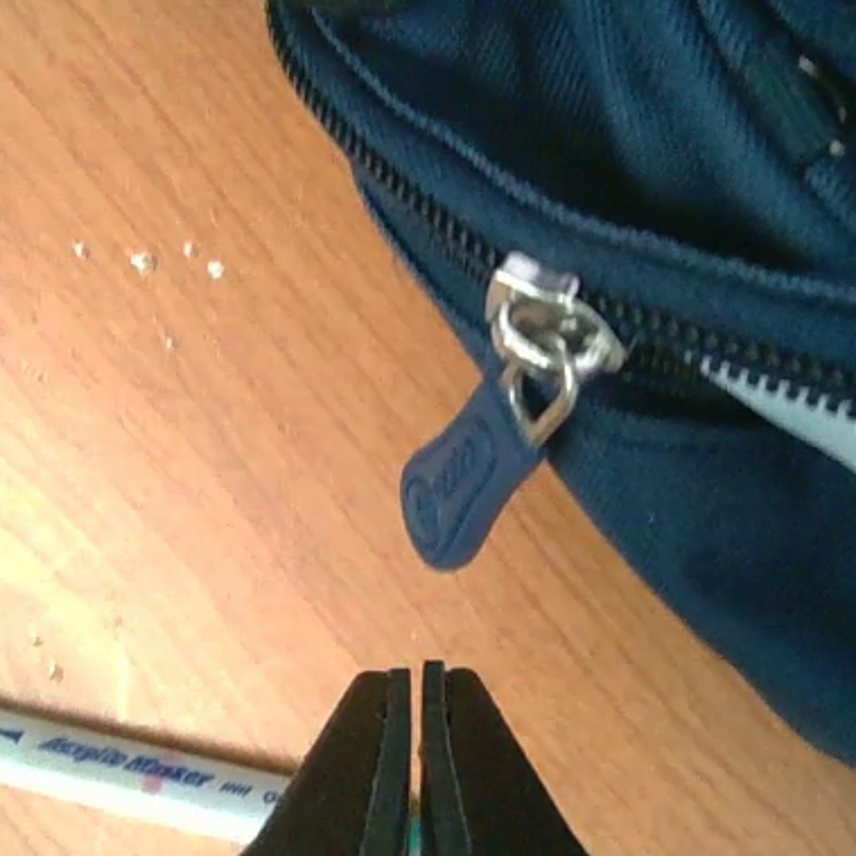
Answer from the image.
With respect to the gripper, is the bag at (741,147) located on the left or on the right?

Right

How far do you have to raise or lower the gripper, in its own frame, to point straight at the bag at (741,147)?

Up: 57 mm

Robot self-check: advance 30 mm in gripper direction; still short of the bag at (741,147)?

Nope

